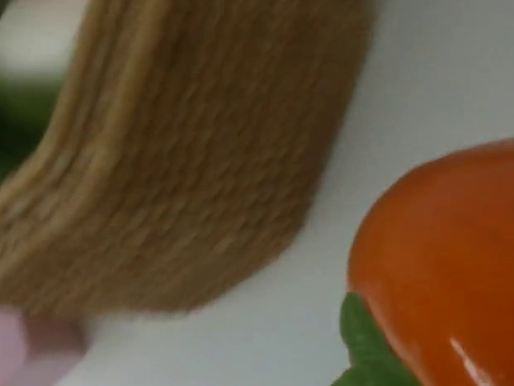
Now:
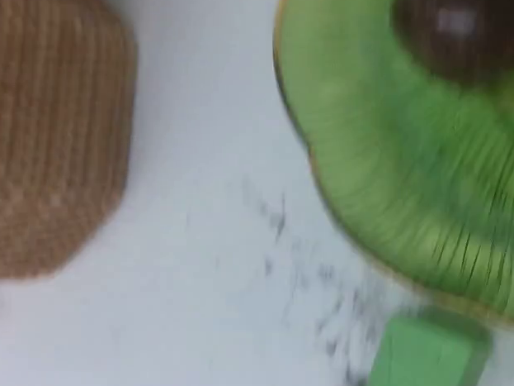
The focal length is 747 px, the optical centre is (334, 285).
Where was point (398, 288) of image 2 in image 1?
out of view
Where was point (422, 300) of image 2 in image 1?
out of view
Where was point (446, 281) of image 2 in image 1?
out of view
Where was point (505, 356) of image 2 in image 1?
out of view
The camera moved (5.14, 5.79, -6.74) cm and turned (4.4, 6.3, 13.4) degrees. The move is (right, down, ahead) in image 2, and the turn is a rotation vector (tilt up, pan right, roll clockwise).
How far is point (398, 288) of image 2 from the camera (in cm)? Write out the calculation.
In image 1: out of view, so can't triangulate
Estimated depth ~ 33.3 cm
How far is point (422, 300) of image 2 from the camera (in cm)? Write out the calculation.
In image 1: out of view, so can't triangulate
Estimated depth ~ 32.8 cm
